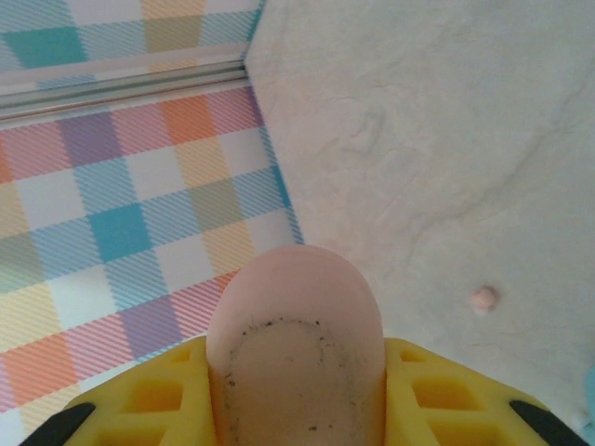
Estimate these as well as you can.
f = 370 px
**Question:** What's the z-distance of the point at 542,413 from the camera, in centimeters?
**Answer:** 6.1

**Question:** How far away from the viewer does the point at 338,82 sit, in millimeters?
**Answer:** 413

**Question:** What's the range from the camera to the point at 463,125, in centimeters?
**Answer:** 28.0

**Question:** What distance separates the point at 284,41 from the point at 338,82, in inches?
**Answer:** 5.7

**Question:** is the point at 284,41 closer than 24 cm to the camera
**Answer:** no

